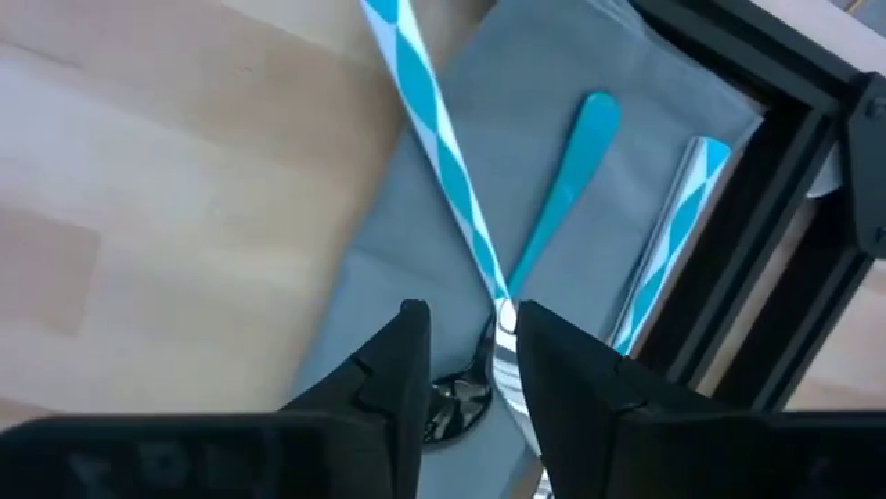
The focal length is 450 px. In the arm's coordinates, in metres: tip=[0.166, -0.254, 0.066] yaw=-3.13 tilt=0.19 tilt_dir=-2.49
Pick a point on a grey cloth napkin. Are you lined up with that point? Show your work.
Grey cloth napkin: pixel (555, 49)
Spot straight below the gripper: (437, 247)
Gap right in the image: about 0.045 m
Gap up in the image: about 0.076 m
Image right, in the arm's axes = (cos(yaw), sin(yaw)) = (cos(-3.13), sin(-3.13)) = (-1.000, -0.012)
Image up, in the arm's axes = (-sin(yaw), cos(yaw)) = (0.012, -1.000)
Move = gap right * image right + gap up * image up = 0.045 * (-1.000, -0.012) + 0.076 * (0.012, -1.000) = (-0.044, -0.077) m
New position = tip + move = (0.166, -0.254) + (-0.044, -0.077) = (0.122, -0.331) m
Length of the move = sqrt((-0.044)^2 + (-0.077)^2) = 0.089 m
Lined up (within 0.02 m)? 0.089 >= 0.02, so no
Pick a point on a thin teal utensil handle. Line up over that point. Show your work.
Thin teal utensil handle: pixel (598, 119)
Spot straight below the gripper: (437, 247)
Gap right in the image: about 0.065 m
Gap up in the image: about 0.050 m
Image right, in the arm's axes = (cos(yaw), sin(yaw)) = (cos(-3.13), sin(-3.13)) = (-1.000, -0.012)
Image up, in the arm's axes = (-sin(yaw), cos(yaw)) = (0.012, -1.000)
Move = gap right * image right + gap up * image up = 0.065 * (-1.000, -0.012) + 0.050 * (0.012, -1.000) = (-0.064, -0.051) m
New position = tip + move = (0.166, -0.254) + (-0.064, -0.051) = (0.102, -0.305) m
Length of the move = sqrt((-0.064)^2 + (-0.051)^2) = 0.082 m
Lined up to begin with (within 0.02 m)? 0.082 >= 0.02, so no
